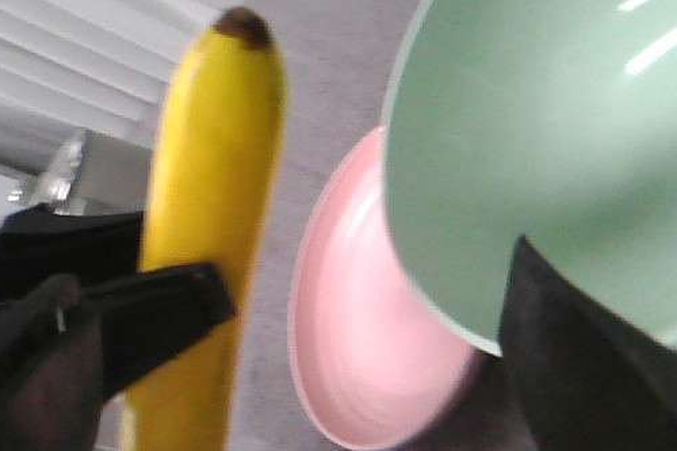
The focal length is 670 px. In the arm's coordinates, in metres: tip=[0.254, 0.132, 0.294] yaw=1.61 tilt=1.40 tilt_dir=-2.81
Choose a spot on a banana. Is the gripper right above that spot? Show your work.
Banana: at (222, 119)
Where the gripper would land: right of the image
Offset right in the image ≈ -0.035 m
Offset up in the image ≈ 0.089 m
Image right, in the arm's axes = (cos(yaw), sin(yaw)) = (cos(1.61), sin(1.61)) = (-0.039, 0.999)
Image up, in the arm's axes = (-sin(yaw), cos(yaw)) = (-0.999, -0.039)
Move = offset right · image right + offset up · image up = -0.035 · (-0.039, 0.999) + 0.089 · (-0.999, -0.039) = (-0.088, -0.038) m
Target = tip + move = (0.254, 0.132) + (-0.088, -0.038) = (0.166, 0.094) m
Distance to move = √((-0.088)² + (-0.038)²) = 0.096 m
Lined up (within 0.02 m)? 0.096 ≥ 0.02, so no
